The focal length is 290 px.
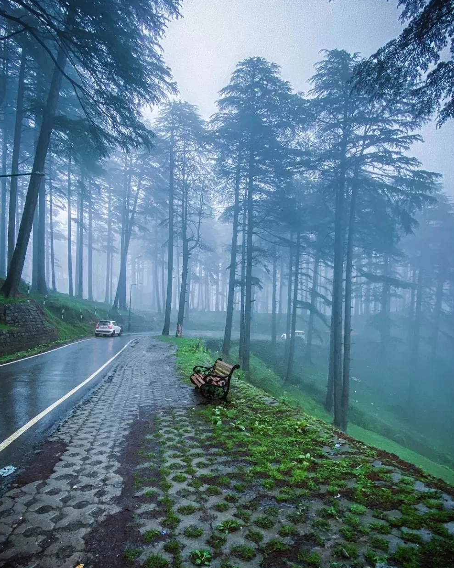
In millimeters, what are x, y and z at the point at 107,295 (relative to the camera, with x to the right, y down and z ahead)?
(-19947, 2091, 46100)

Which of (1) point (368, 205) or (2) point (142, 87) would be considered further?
(1) point (368, 205)

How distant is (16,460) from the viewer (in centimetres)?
404

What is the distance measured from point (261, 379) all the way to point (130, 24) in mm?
19308

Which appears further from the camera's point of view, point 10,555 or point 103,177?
point 103,177

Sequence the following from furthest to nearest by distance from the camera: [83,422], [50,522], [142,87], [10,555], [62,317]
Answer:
[62,317] → [142,87] → [83,422] → [50,522] → [10,555]

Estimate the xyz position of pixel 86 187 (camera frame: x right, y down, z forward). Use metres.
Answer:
(-17.49, -11.85, 35.22)

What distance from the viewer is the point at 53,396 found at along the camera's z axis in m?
7.28

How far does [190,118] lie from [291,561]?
93.1 feet

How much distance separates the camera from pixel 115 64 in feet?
39.2

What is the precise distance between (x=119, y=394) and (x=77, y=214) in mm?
36245

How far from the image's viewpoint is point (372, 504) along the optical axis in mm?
3184

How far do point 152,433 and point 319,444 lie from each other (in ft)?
10.0

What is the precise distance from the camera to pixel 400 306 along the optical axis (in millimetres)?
62911

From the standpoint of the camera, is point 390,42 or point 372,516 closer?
point 372,516

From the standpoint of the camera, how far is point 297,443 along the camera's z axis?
192 inches

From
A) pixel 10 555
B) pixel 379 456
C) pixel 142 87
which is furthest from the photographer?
pixel 142 87

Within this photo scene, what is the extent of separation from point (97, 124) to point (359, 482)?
65.6 feet

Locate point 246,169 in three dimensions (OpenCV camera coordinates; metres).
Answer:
(1.15, -7.29, 18.85)

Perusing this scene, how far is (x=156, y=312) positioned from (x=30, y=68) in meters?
34.4

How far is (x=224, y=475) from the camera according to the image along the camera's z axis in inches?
151

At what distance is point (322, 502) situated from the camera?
3.26m

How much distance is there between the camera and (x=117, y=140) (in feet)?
46.5
